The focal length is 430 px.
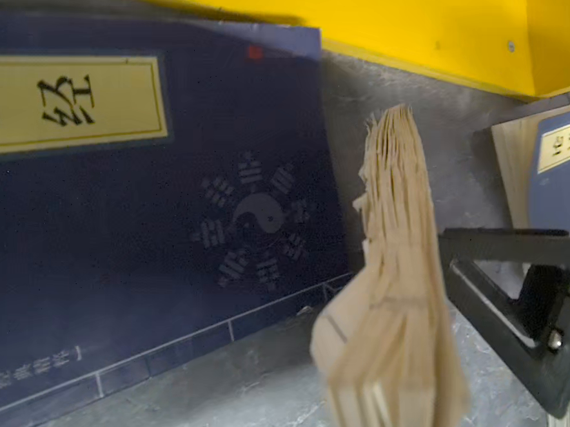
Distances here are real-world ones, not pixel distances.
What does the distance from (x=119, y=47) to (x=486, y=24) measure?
0.256 m

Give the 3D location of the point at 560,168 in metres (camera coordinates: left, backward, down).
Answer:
(-0.227, -0.318, -0.034)

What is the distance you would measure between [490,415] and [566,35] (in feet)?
0.906

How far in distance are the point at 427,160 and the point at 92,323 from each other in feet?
0.659

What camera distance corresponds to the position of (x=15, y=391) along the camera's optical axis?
0.172m

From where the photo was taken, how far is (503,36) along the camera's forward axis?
0.309 meters

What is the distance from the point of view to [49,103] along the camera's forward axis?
0.176 meters

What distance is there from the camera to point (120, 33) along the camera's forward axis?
182 mm

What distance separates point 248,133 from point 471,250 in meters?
0.112

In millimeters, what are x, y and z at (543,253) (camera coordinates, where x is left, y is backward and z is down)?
(-102, -156, 15)

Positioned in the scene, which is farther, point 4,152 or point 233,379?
point 233,379

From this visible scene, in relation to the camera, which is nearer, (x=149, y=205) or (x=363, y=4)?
(x=149, y=205)

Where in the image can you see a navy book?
[396, 301]

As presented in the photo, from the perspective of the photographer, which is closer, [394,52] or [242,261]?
[242,261]

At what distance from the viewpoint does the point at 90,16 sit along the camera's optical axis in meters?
0.178

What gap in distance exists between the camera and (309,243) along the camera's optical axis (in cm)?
22.3

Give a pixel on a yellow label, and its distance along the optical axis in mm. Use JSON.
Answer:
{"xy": [5, 111], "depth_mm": 170}

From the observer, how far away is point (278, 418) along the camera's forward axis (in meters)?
0.220

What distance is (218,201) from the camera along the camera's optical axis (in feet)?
0.666
